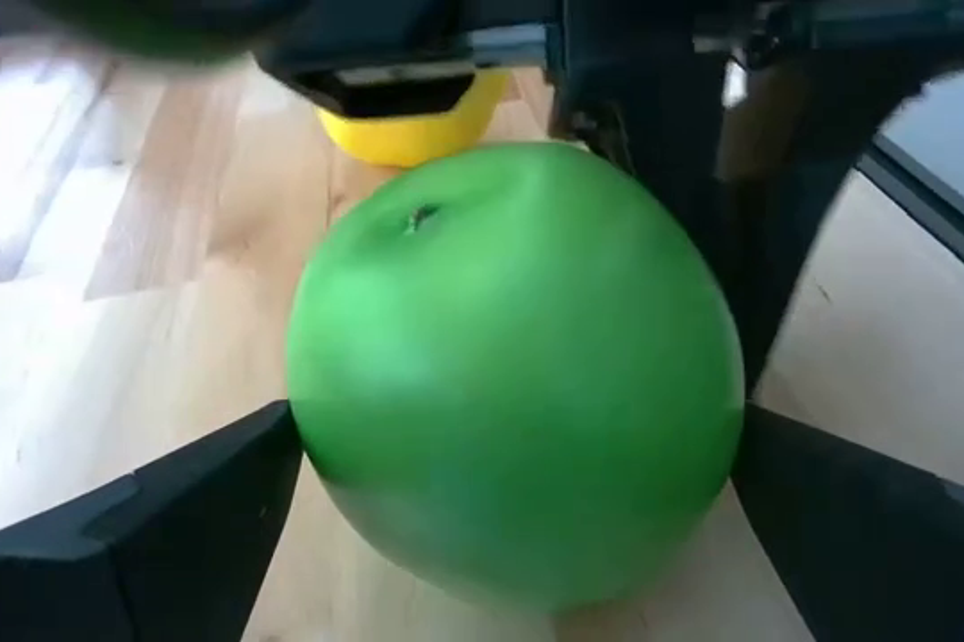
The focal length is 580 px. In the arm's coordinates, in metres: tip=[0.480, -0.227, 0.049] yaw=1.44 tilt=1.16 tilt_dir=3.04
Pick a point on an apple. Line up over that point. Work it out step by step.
Apple: at (513, 357)
Where the gripper would land: (517, 428)
Error right in the picture ≈ -0.001 m
Error up in the picture ≈ -0.014 m (measured parallel to the ground, though from here the point appears above the landing spot)
Picture right, in the arm's axes = (cos(yaw), sin(yaw)) = (cos(1.44), sin(1.44)) = (0.130, 0.991)
Picture up, in the arm's axes = (-sin(yaw), cos(yaw)) = (-0.991, 0.130)
Move = error right · picture right + error up · picture up = -0.001 · (0.130, 0.991) + (-0.014) · (-0.991, 0.130) = (0.014, -0.003) m
Goal = tip + move = (0.480, -0.227) + (0.014, -0.003) = (0.494, -0.230) m
Distance to move = √(0.014² + (-0.003)²) = 0.014 m
Lined up to begin with (within 0.02 m)? 0.014 < 0.02, so yes
